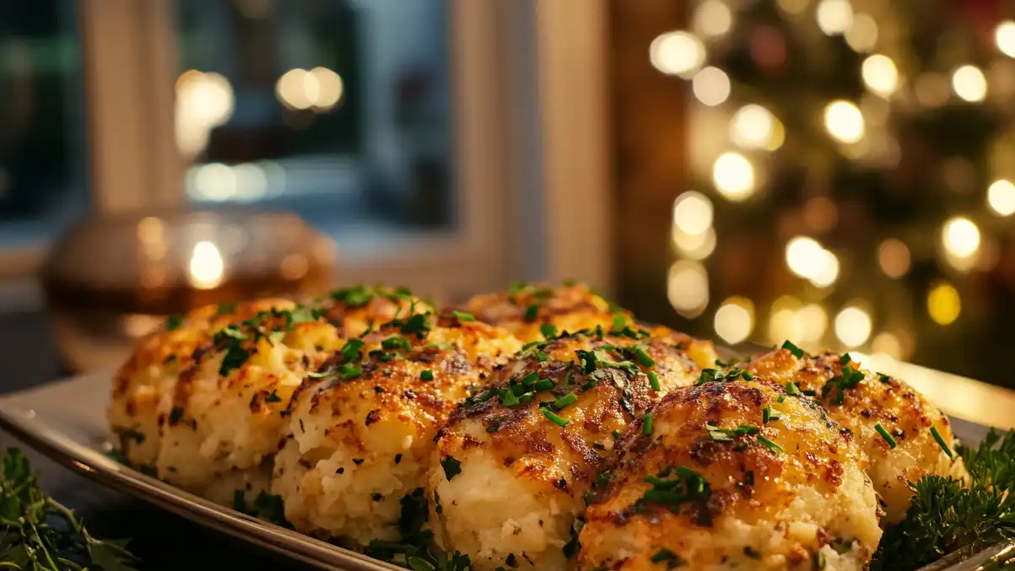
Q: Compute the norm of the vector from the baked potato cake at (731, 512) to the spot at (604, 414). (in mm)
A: The distance is about 82 millimetres.
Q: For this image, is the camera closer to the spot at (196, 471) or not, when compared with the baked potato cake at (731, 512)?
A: No.
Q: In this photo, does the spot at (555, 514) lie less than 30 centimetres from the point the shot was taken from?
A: No.
